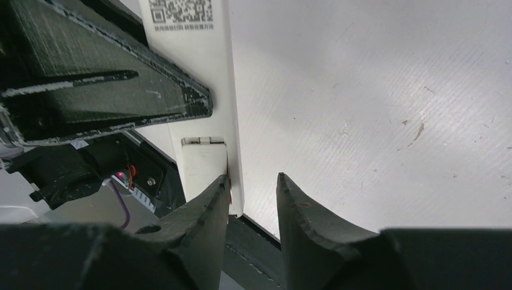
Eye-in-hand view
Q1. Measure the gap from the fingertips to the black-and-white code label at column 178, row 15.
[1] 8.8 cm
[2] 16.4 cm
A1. [1]

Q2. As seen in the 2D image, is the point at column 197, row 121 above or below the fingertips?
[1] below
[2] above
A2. [2]

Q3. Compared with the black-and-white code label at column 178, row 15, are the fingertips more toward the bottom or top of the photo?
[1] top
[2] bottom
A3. [2]

